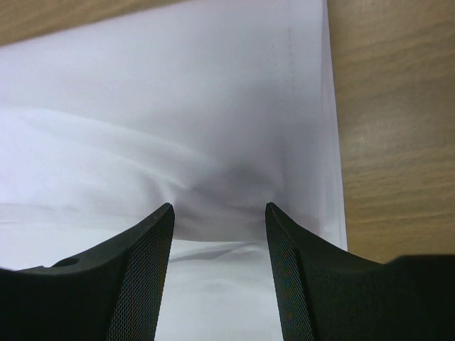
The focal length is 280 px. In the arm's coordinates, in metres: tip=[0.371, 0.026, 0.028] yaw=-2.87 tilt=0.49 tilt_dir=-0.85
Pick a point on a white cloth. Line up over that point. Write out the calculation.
White cloth: at (195, 106)
Spot straight below the gripper: (224, 196)
Offset right in the image ≈ -0.014 m
Offset up in the image ≈ 0.052 m
Image right, in the arm's axes = (cos(yaw), sin(yaw)) = (cos(-2.87), sin(-2.87)) = (-0.963, -0.268)
Image up, in the arm's axes = (-sin(yaw), cos(yaw)) = (0.268, -0.963)
Move = offset right * image right + offset up * image up = -0.014 * (-0.963, -0.268) + 0.052 * (0.268, -0.963) = (0.027, -0.046) m
Target = tip + move = (0.371, 0.026) + (0.027, -0.046) = (0.398, -0.020) m
Length of the move = sqrt(0.027^2 + (-0.046)^2) = 0.053 m
Lined up to begin with (within 0.02 m)? 0.053 >= 0.02, so no
